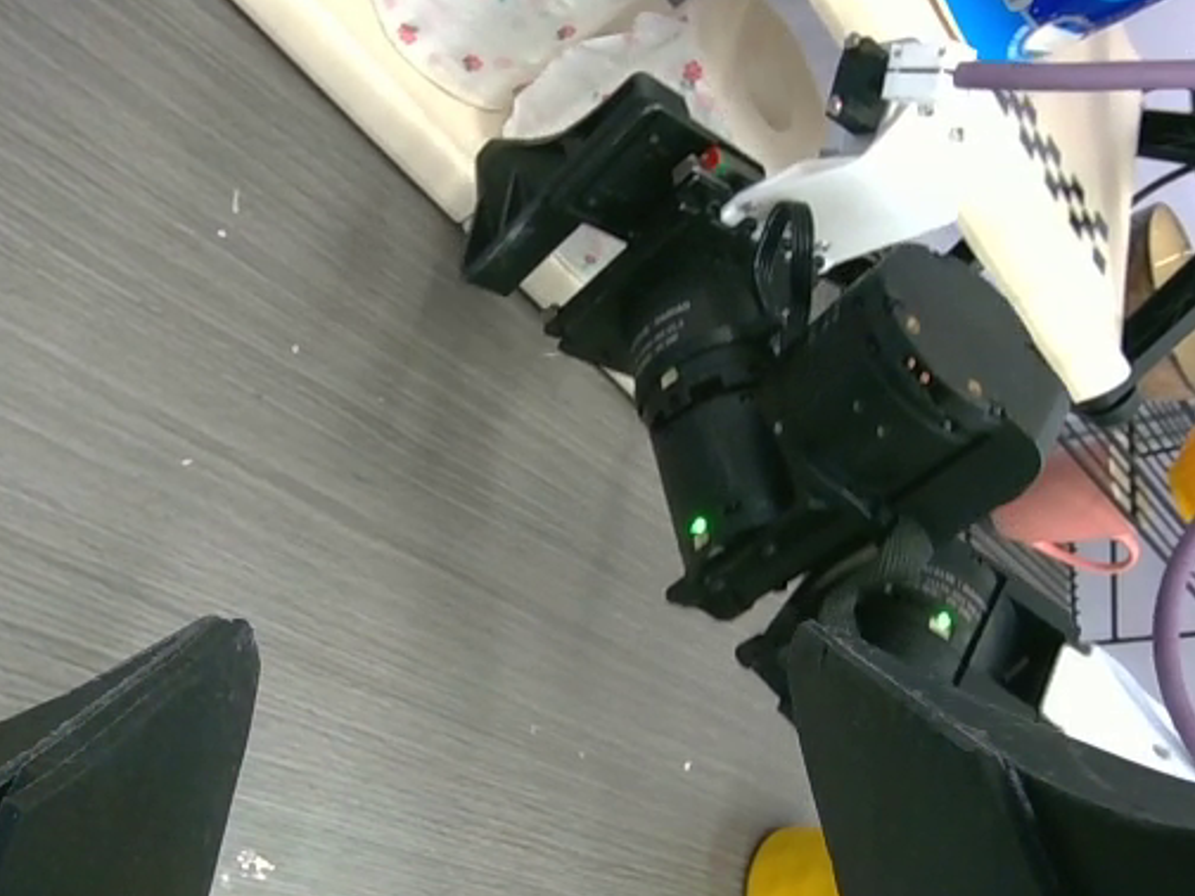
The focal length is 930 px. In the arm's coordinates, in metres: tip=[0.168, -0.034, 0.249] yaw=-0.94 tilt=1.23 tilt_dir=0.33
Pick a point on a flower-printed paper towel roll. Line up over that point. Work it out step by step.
Flower-printed paper towel roll: at (480, 24)
Going straight down, the gripper lands at: (88, 708)
Error right in the image ~ 0.110 m
Error up in the image ~ 0.300 m
Image right, in the arm's axes = (cos(yaw), sin(yaw)) = (cos(-0.94), sin(-0.94)) = (0.590, -0.808)
Image up, in the arm's axes = (-sin(yaw), cos(yaw)) = (0.808, 0.590)
Move = error right * image right + error up * image up = 0.110 * (0.590, -0.808) + 0.300 * (0.808, 0.590) = (0.307, 0.088) m
Goal = tip + move = (0.168, -0.034) + (0.307, 0.088) = (0.475, 0.054) m
Length of the move = sqrt(0.307**2 + 0.088**2) = 0.319 m
Lined up to begin with (within 0.02 m)? 0.319 >= 0.02, so no
